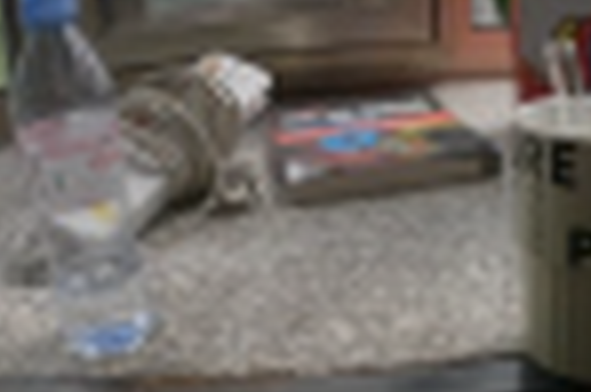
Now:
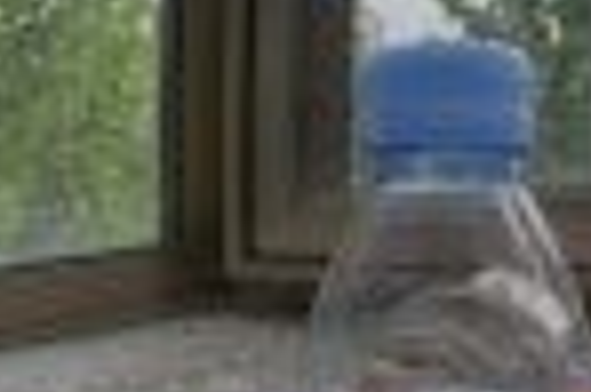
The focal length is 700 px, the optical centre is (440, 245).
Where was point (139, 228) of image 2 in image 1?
out of view
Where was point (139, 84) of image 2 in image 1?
out of view
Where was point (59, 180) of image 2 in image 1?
out of view
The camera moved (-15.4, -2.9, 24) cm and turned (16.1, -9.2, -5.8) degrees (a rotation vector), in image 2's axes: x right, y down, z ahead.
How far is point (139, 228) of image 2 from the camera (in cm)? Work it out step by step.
In image 1: out of view, so can't triangulate
Depth by eye ≈ 80.0 cm
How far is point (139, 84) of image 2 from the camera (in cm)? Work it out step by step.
In image 1: out of view, so can't triangulate
Depth by eye ≈ 76.9 cm
